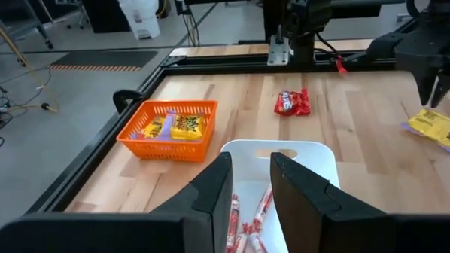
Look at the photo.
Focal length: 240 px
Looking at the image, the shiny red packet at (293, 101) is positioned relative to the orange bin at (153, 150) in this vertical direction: up.
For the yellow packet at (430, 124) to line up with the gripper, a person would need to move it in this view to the left.
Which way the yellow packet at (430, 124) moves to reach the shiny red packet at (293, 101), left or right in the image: left.
